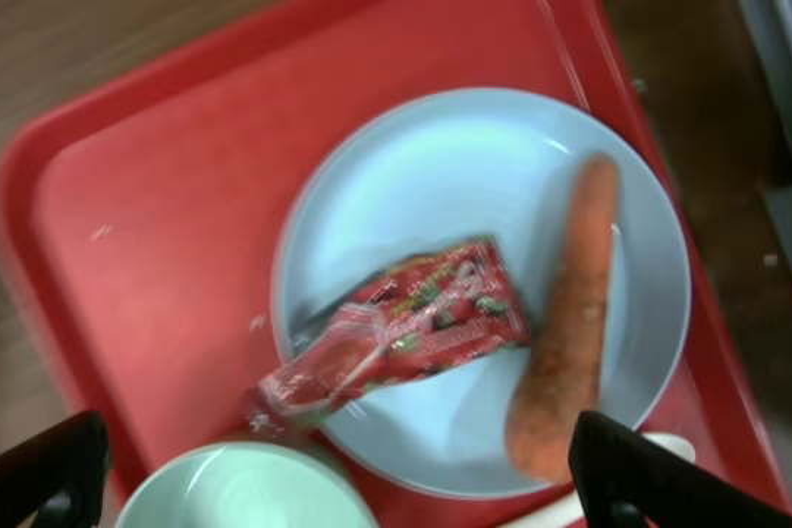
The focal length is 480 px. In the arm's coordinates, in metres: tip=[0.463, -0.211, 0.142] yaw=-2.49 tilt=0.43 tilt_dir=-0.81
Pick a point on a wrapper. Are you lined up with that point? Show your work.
Wrapper: pixel (396, 336)
Going straight down, the gripper lands at: (355, 333)
Error right in the picture ≈ 0.019 m
Error up in the picture ≈ -0.003 m
Picture right, in the arm's axes = (cos(yaw), sin(yaw)) = (cos(-2.49), sin(-2.49)) = (-0.795, -0.606)
Picture up, in the arm's axes = (-sin(yaw), cos(yaw)) = (0.606, -0.795)
Move = error right · picture right + error up · picture up = 0.019 · (-0.795, -0.606) + (-0.003) · (0.606, -0.795) = (-0.017, -0.009) m
Target = tip + move = (0.463, -0.211) + (-0.017, -0.009) = (0.446, -0.220) m
Length of the move = √((-0.017)² + (-0.009)²) = 0.019 m
Lined up (within 0.02 m)? 0.019 < 0.02, so yes
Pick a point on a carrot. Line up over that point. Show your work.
Carrot: pixel (565, 345)
Going straight down, the gripper lands at: (355, 333)
Error right in the picture ≈ 0.090 m
Error up in the picture ≈ -0.004 m
Picture right, in the arm's axes = (cos(yaw), sin(yaw)) = (cos(-2.49), sin(-2.49)) = (-0.795, -0.606)
Picture up, in the arm's axes = (-sin(yaw), cos(yaw)) = (0.606, -0.795)
Move = error right · picture right + error up · picture up = 0.090 · (-0.795, -0.606) + (-0.004) · (0.606, -0.795) = (-0.074, -0.051) m
Target = tip + move = (0.463, -0.211) + (-0.074, -0.051) = (0.389, -0.262) m
Length of the move = √((-0.074)² + (-0.051)²) = 0.090 m
Lined up to begin with (within 0.02 m)? 0.090 ≥ 0.02, so no
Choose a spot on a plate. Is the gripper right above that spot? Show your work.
Plate: pixel (462, 175)
Going straight down, the gripper lands at: (355, 333)
Error right in the picture ≈ 0.049 m
Error up in the picture ≈ 0.073 m
Picture right, in the arm's axes = (cos(yaw), sin(yaw)) = (cos(-2.49), sin(-2.49)) = (-0.795, -0.606)
Picture up, in the arm's axes = (-sin(yaw), cos(yaw)) = (0.606, -0.795)
Move = error right · picture right + error up · picture up = 0.049 · (-0.795, -0.606) + 0.073 · (0.606, -0.795) = (0.005, -0.088) m
Target = tip + move = (0.463, -0.211) + (0.005, -0.088) = (0.468, -0.299) m
Length of the move = √(0.005² + (-0.088)²) = 0.088 m
Lined up (within 0.02 m)? 0.088 ≥ 0.02, so no
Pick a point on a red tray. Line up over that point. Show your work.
Red tray: pixel (153, 220)
Going straight down, the gripper lands at: (355, 333)
Error right in the picture ≈ -0.102 m
Error up in the picture ≈ 0.050 m
Picture right, in the arm's axes = (cos(yaw), sin(yaw)) = (cos(-2.49), sin(-2.49)) = (-0.795, -0.606)
Picture up, in the arm's axes = (-sin(yaw), cos(yaw)) = (0.606, -0.795)
Move = error right · picture right + error up · picture up = -0.102 · (-0.795, -0.606) + 0.050 · (0.606, -0.795) = (0.111, 0.022) m
Target = tip + move = (0.463, -0.211) + (0.111, 0.022) = (0.574, -0.189) m
Length of the move = √(0.111² + 0.022²) = 0.113 m
Lined up to begin with (within 0.02 m)? 0.113 ≥ 0.02, so no
